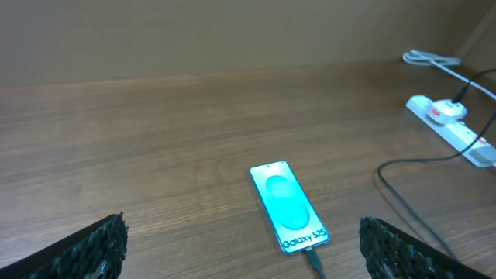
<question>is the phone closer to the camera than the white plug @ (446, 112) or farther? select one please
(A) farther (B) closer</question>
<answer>(B) closer</answer>
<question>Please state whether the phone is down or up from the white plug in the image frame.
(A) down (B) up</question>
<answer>(A) down</answer>
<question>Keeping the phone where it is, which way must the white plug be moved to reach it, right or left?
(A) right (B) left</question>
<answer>(B) left</answer>
